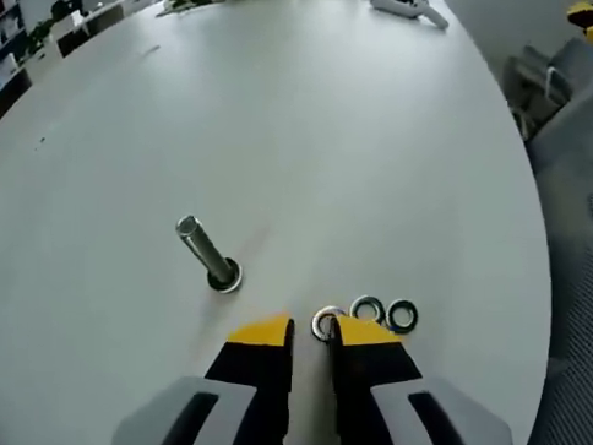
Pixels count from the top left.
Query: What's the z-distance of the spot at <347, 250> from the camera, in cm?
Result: 14.9 cm.
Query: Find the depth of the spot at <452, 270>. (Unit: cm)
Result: 14.0 cm.
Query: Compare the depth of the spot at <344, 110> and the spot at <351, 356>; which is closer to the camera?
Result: The spot at <351, 356>.
